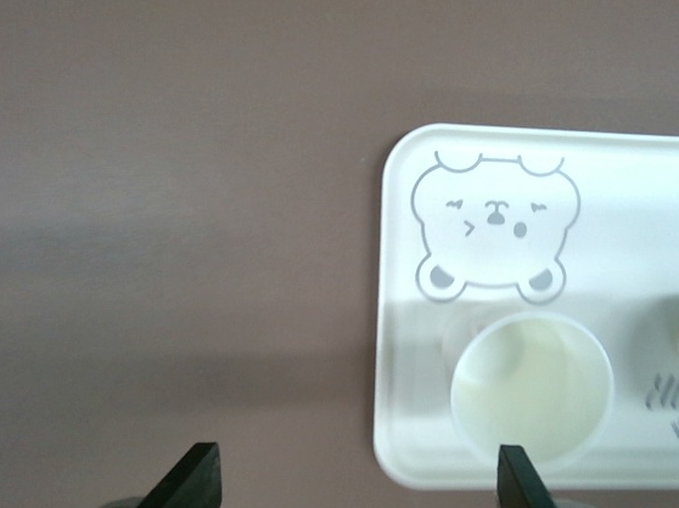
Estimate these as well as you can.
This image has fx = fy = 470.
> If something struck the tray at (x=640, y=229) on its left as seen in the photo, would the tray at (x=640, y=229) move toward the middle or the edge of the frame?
the edge
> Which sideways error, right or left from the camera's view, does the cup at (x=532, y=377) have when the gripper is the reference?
right
